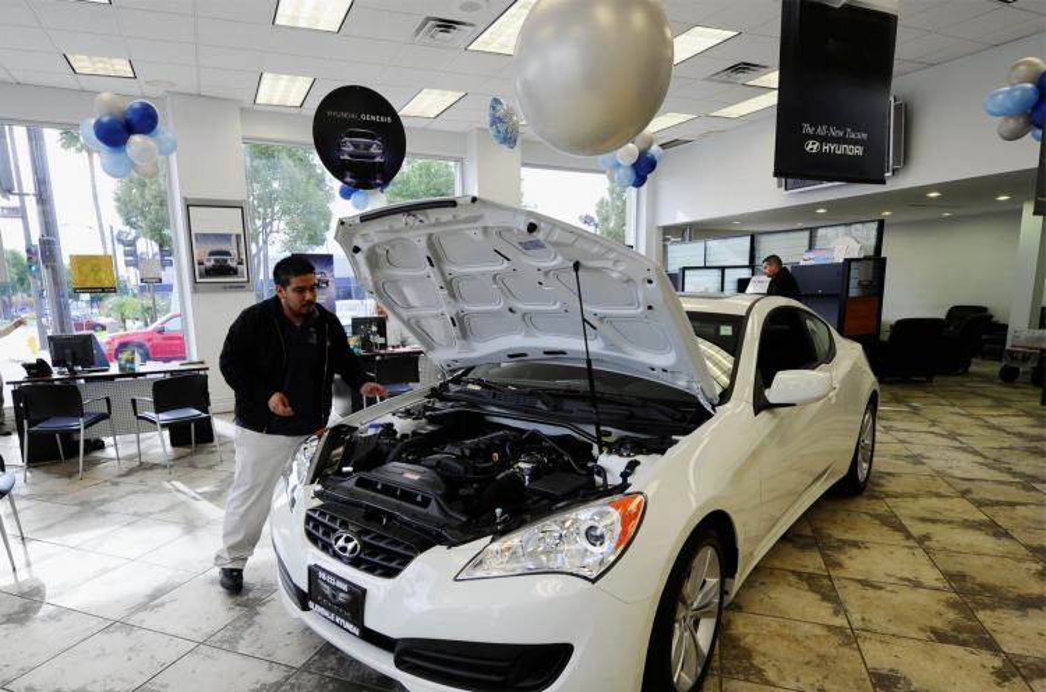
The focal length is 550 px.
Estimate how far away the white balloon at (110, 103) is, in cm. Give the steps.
Opposite edges: (94, 104), (125, 104)
Actual size ≈ 26.7 cm
Apparent size = 125 - 94 = 31 px
Depth = focal length × actual size / apparent size = 550 × 26.7 / 31 = 473.7 cm
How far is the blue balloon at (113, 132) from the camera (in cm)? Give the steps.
Opposite edges: (93, 132), (130, 132)
Actual size ≈ 31.2 cm
Apparent size = 130 - 93 = 37 px
Depth = focal length × actual size / apparent size = 550 × 31.2 / 37 = 463.8 cm
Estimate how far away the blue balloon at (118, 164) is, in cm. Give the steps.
Opposite edges: (100, 164), (133, 165)
Actual size ≈ 29.6 cm
Apparent size = √((133 - 100)² + (165 - 164)²) = 33 px
Depth = focal length × actual size / apparent size = 550 × 29.6 / 33 = 493.3 cm
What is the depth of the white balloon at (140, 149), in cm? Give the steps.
Opposite edges: (126, 149), (158, 149)
Actual size ≈ 28.4 cm
Apparent size = 158 - 126 = 32 px
Depth = focal length × actual size / apparent size = 550 × 28.4 / 32 = 488.1 cm
